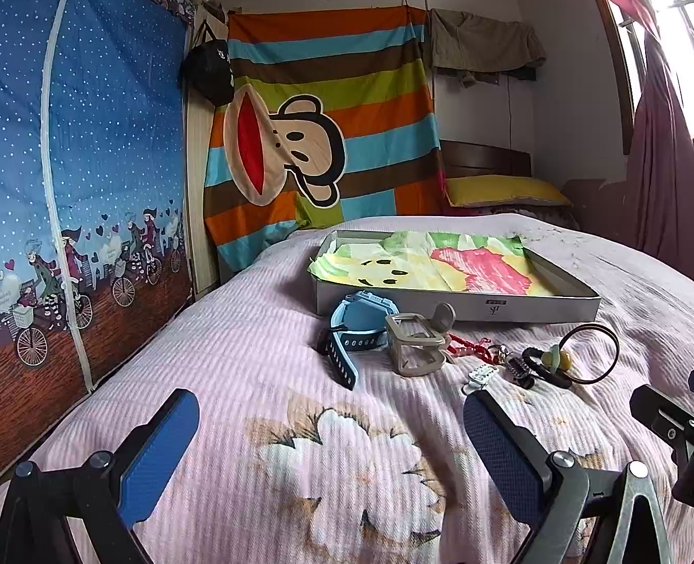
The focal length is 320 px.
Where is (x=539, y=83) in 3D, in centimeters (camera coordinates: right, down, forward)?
(129.0, -134.0, 151.1)

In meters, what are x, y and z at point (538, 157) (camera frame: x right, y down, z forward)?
(1.257, -0.828, 1.683)

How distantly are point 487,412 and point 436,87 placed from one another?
212.5cm

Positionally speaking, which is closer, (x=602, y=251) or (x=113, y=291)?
(x=602, y=251)

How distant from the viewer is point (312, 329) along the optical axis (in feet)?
0.87

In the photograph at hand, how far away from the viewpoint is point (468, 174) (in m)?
1.78

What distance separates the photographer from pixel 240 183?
4.764 feet

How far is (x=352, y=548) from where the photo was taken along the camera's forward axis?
11.1 centimetres

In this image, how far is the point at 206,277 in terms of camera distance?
59.55 inches

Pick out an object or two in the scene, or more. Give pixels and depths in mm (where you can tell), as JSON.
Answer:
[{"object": "blue fabric wardrobe", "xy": [43, 200]}, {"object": "red cord bracelet", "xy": [470, 347]}, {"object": "yellow pillow", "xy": [501, 190], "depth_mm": 1365}, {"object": "blue watch", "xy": [359, 321], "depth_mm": 285}, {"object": "striped monkey cloth", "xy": [321, 149], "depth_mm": 1641}, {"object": "shallow grey box", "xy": [532, 306], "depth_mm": 294}]

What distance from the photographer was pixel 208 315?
25.9 centimetres

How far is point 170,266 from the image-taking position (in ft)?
3.52

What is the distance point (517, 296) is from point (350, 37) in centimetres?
199.1

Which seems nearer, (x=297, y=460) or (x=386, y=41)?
(x=297, y=460)

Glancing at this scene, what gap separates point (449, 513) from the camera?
121 mm

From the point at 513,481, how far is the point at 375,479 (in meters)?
0.09

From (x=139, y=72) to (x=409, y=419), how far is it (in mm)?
1226

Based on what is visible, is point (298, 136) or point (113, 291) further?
point (298, 136)
